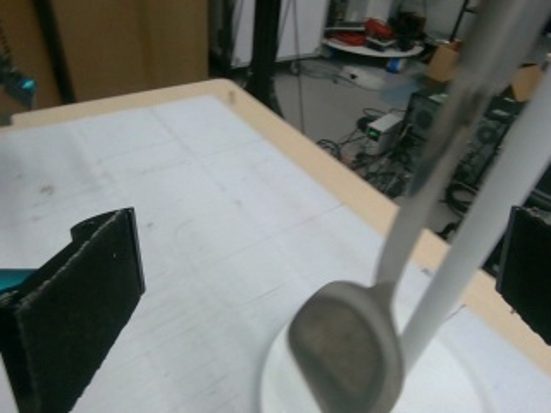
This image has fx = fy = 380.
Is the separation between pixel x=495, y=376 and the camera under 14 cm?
no
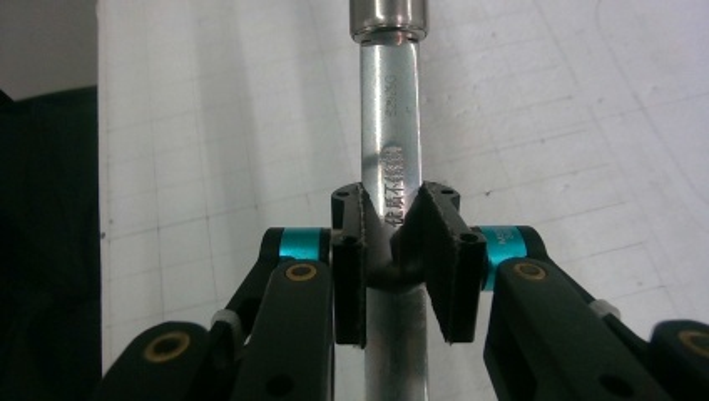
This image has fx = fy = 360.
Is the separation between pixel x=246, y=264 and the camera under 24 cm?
yes
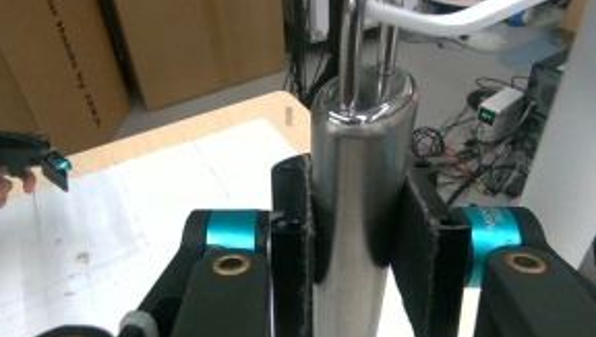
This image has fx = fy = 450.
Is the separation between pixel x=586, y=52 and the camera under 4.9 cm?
no
